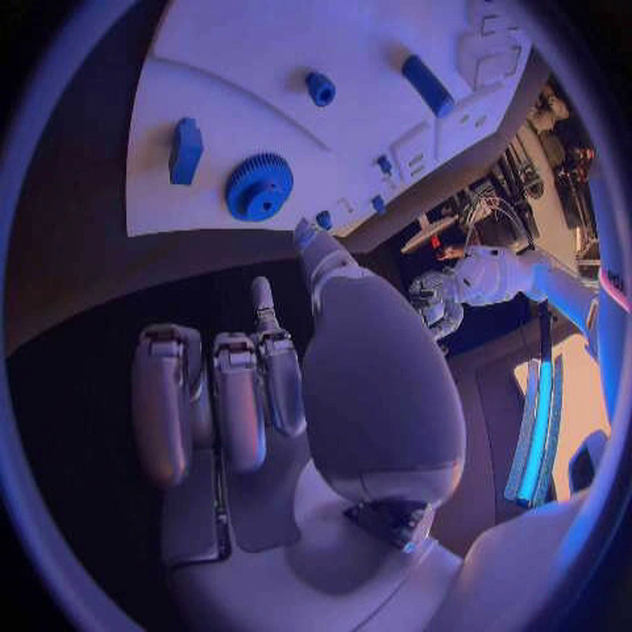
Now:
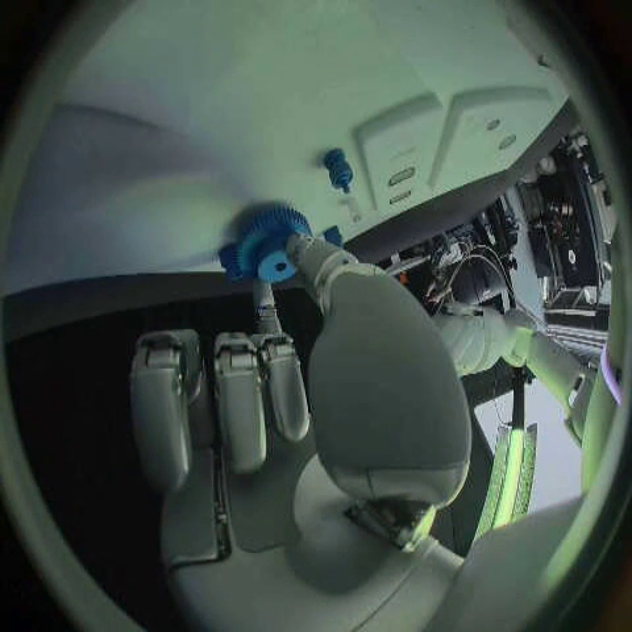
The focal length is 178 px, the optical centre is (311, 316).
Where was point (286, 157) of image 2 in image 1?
[362, 162]
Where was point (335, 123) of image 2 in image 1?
[383, 145]
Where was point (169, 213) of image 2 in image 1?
[306, 190]
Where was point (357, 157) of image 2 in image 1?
[393, 157]
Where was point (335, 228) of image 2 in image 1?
[379, 196]
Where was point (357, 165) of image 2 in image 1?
[392, 159]
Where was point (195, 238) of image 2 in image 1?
[309, 206]
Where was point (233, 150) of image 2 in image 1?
[343, 161]
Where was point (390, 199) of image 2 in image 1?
[411, 173]
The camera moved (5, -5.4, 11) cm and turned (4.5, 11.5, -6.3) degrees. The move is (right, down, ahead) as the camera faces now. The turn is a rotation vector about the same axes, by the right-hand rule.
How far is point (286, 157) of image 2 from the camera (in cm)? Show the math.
In image 1: (362, 162)
Lens distortion: too large to triangulate
Depth ≈ 8.1 cm
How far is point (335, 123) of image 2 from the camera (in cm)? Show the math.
In image 1: (383, 145)
Lens distortion: too large to triangulate
Depth ≈ 6.8 cm
